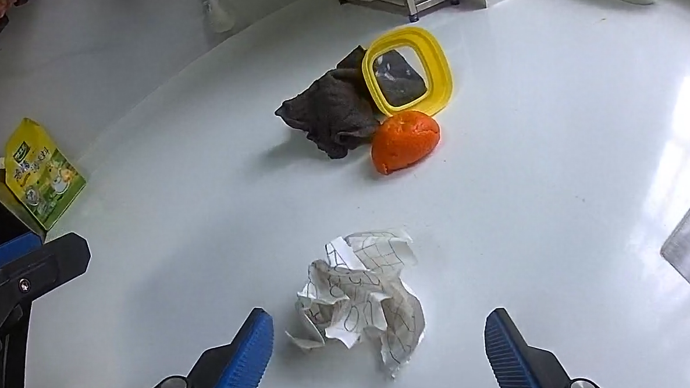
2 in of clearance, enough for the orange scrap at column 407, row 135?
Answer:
yes
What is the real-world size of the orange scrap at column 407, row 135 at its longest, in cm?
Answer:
5.0 cm
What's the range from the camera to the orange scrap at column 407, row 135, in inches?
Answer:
8.8 in
